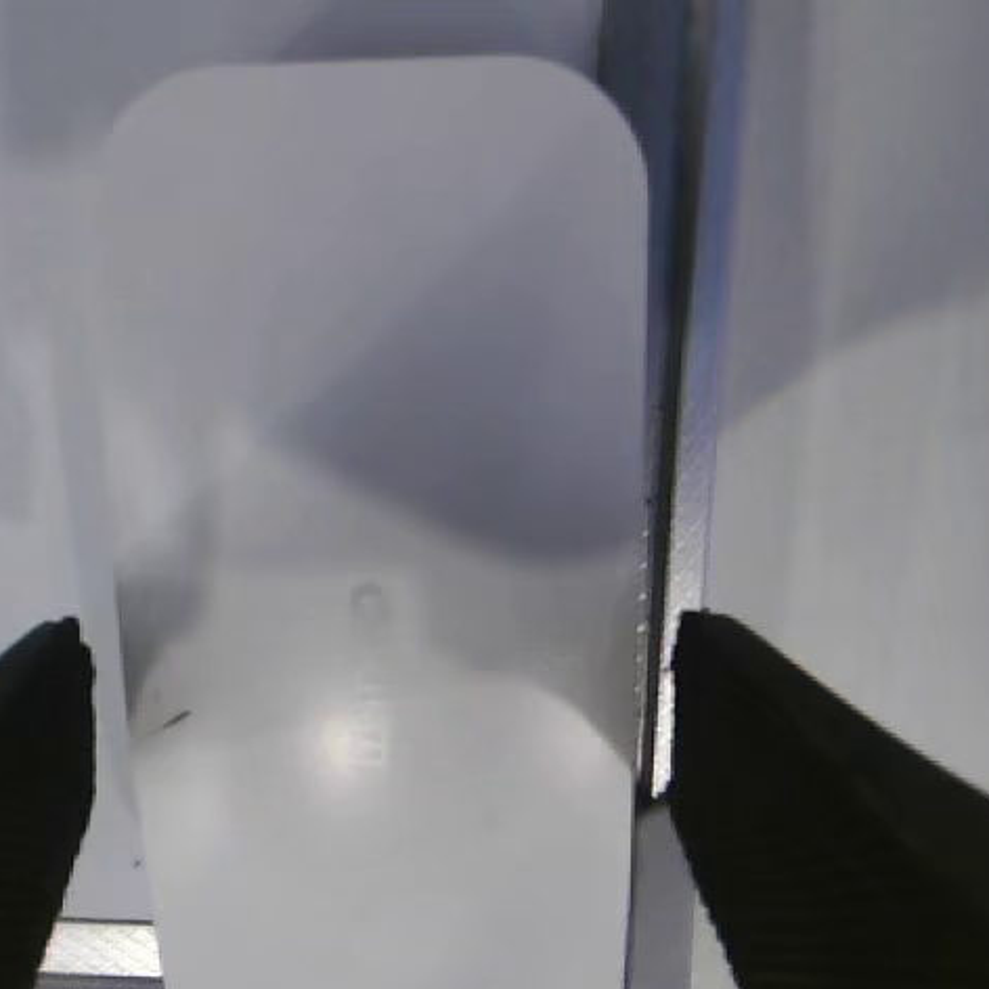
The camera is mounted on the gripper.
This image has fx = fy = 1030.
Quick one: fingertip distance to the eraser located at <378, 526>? 1.8 cm
